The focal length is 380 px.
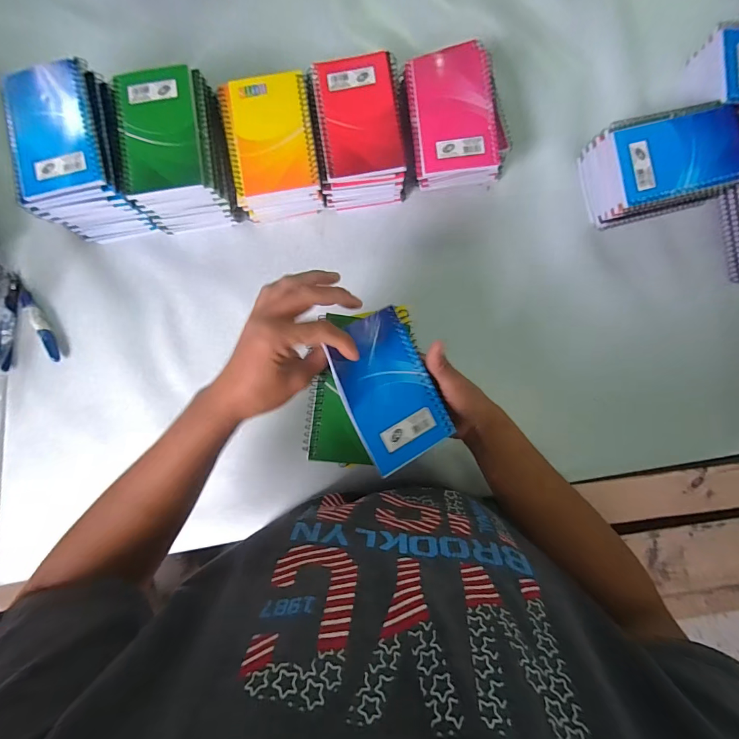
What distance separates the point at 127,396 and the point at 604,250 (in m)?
0.60

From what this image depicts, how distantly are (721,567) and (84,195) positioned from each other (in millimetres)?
1572

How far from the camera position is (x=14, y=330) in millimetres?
453

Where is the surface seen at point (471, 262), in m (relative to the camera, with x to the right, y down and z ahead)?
(0.125, -0.131, 0.463)

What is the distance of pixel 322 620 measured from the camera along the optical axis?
0.661 ft

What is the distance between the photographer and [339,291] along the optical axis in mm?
304

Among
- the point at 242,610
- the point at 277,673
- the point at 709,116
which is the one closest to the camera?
the point at 277,673

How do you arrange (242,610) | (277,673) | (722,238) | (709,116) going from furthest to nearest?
(722,238), (709,116), (242,610), (277,673)

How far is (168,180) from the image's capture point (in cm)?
41.2

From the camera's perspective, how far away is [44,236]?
0.47 metres

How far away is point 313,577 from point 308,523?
0.05m

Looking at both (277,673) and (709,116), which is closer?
(277,673)

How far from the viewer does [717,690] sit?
0.703 ft

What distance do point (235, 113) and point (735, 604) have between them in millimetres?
1587

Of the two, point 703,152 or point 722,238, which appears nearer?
point 703,152

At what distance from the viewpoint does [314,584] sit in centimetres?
22.1

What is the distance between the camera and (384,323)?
0.34 metres

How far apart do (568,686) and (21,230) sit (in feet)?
2.26

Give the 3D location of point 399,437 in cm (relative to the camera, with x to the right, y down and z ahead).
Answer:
(2.6, 5.9, 33.1)

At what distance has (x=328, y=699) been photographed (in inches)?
6.78

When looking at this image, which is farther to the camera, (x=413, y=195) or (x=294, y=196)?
(x=413, y=195)

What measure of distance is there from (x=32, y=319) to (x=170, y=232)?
195 millimetres

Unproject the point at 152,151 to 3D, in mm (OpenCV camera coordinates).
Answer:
(-230, -231, 399)
